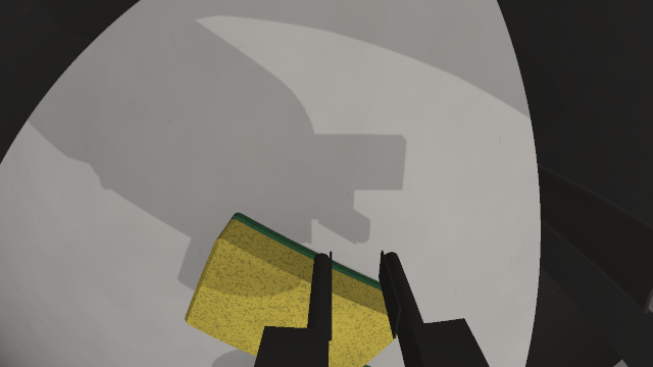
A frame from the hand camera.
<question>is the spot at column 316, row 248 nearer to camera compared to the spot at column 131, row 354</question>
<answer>Yep.</answer>
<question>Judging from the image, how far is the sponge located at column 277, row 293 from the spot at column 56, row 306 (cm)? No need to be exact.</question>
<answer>26 centimetres.</answer>
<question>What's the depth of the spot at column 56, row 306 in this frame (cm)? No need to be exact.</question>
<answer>17 centimetres.</answer>
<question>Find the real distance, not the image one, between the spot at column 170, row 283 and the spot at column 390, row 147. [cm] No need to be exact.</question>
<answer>14 centimetres.</answer>
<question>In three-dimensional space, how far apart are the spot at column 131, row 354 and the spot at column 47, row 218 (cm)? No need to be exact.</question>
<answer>14 centimetres.</answer>
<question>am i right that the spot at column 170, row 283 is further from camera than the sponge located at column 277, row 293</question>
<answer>Yep.</answer>
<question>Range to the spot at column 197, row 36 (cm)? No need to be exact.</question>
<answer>10 centimetres.</answer>
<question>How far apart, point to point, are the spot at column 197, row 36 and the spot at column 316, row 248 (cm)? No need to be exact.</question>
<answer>11 centimetres.</answer>
